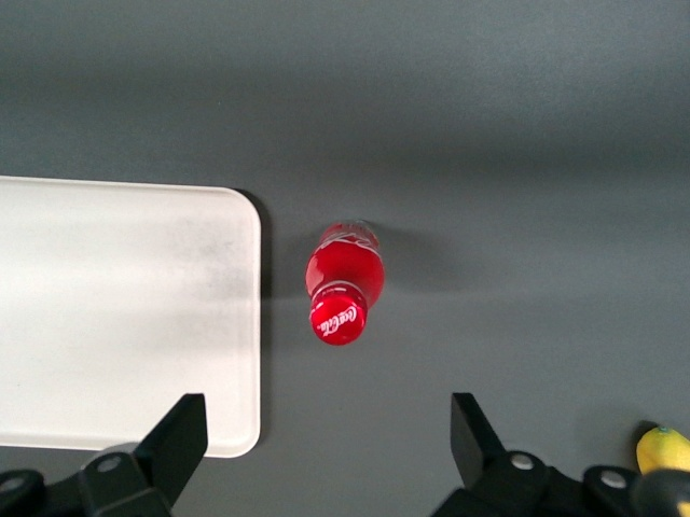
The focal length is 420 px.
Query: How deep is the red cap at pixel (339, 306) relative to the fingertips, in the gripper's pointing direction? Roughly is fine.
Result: 4 cm
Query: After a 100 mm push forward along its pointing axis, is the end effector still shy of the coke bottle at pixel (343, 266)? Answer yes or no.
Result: no
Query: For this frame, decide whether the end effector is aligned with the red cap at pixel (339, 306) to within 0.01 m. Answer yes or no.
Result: no
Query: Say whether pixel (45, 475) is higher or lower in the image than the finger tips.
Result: lower
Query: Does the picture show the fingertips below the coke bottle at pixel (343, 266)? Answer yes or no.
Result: yes
